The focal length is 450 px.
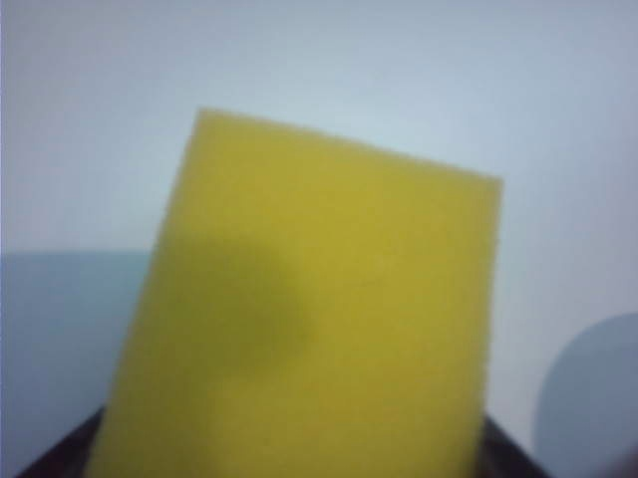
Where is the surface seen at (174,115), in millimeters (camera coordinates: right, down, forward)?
(-42, -34, 124)

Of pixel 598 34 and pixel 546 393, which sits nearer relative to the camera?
pixel 546 393

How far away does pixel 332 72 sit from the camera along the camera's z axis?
13.4cm

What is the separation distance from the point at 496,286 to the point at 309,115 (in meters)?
0.07

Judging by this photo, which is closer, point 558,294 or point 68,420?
point 68,420

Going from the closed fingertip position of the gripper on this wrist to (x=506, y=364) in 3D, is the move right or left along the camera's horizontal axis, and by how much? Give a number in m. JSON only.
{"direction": "right", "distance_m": 0.056}

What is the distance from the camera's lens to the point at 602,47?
0.495 ft

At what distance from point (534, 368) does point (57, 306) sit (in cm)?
11.9

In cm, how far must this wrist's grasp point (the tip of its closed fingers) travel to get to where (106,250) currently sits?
6.0

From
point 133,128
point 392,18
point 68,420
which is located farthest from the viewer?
point 392,18

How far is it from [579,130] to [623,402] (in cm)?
7.9

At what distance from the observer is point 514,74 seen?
0.470 feet

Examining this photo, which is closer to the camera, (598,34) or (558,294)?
(558,294)

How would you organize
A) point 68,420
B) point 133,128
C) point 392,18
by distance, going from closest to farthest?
point 68,420
point 133,128
point 392,18

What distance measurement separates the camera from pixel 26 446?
0.10 m

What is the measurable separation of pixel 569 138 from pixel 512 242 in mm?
40

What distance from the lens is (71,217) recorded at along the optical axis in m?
0.11

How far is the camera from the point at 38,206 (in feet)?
0.37

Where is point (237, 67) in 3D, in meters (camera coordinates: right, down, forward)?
(-0.026, -0.050, 0.131)

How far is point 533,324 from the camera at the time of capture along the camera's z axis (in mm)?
121

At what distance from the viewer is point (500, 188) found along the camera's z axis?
0.13m

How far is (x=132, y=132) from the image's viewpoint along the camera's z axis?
0.398ft

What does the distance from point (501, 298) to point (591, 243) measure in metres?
0.03

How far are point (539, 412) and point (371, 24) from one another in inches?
4.74

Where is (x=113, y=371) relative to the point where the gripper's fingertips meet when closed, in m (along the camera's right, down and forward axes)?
(-0.040, -0.007, 0.010)

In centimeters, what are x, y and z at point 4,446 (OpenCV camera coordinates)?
(-7.1, 4.5, 9.8)
